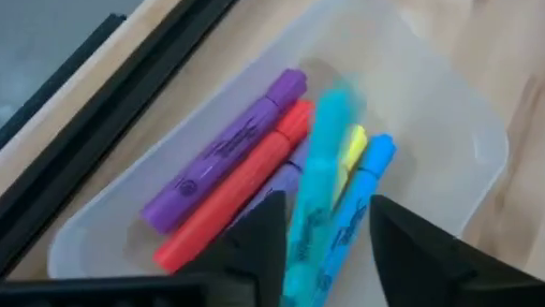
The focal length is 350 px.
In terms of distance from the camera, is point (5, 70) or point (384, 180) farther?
point (5, 70)

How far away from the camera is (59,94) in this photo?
0.605ft

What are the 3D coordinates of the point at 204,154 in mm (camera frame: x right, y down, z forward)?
(-35, 0, 185)

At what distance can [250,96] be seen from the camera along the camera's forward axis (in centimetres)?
20.8

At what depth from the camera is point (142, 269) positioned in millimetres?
182

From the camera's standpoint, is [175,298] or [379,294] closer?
[175,298]

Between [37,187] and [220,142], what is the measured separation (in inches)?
3.50

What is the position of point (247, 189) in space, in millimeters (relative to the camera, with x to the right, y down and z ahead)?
(-13, 18, 181)

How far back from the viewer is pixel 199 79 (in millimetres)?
204

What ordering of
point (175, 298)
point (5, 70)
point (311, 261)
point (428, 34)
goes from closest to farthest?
point (175, 298) → point (311, 261) → point (428, 34) → point (5, 70)

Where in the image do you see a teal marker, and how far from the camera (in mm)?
(314, 204), 177 mm

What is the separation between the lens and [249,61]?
21.1 centimetres

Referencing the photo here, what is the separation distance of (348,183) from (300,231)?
1.60 inches

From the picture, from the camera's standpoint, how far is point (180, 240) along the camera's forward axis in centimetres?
17.0

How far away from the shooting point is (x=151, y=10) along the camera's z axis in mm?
200

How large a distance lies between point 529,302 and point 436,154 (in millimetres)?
204

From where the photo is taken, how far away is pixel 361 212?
190 millimetres

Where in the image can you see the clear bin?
[470, 122]

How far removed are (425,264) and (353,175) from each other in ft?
0.42
